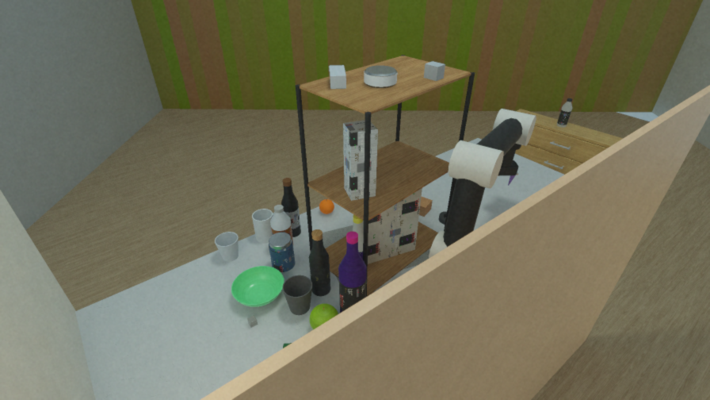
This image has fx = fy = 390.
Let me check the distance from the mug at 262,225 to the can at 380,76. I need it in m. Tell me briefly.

About 0.685 m, straight-line.

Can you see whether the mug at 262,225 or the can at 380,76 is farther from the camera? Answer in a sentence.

I'd go with the mug.

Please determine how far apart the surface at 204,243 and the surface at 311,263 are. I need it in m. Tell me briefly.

About 1.799 m apart.

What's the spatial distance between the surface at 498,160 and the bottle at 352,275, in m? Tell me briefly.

Roughly 0.487 m in a straight line.

